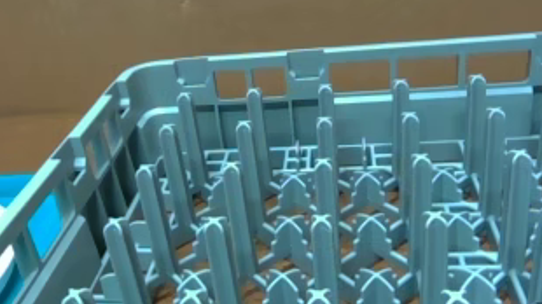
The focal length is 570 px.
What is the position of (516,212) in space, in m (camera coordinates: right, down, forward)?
(0.136, 0.033, 0.323)

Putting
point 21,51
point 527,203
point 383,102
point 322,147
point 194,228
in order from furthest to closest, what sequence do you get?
point 21,51 > point 383,102 > point 194,228 > point 322,147 > point 527,203

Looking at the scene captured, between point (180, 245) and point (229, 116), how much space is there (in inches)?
4.53

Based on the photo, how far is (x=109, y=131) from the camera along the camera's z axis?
1.366 feet

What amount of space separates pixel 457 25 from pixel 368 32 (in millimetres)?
85

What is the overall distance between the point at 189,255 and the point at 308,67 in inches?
6.81

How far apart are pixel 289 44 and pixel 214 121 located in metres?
0.159

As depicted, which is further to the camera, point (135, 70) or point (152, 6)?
point (152, 6)

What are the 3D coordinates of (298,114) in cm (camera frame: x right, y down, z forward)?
(2.1, -3.1, 46.5)

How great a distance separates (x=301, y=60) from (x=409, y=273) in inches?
7.38

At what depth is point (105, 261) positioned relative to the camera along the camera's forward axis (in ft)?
1.227

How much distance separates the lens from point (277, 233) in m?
0.385

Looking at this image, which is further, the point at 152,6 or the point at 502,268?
the point at 152,6

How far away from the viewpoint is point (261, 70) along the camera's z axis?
0.479 metres

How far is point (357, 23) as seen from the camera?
0.566 m

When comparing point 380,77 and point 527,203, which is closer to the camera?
point 527,203

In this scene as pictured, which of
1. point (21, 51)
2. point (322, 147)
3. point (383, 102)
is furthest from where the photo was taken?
point (21, 51)

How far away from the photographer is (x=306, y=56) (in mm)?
446

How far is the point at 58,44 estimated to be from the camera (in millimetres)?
613

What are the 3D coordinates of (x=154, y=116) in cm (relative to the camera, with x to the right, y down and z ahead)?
(-9.8, -3.0, 47.1)

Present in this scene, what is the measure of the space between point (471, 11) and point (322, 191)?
0.293 meters

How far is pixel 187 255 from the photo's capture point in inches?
15.79

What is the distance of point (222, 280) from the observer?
30.6 centimetres
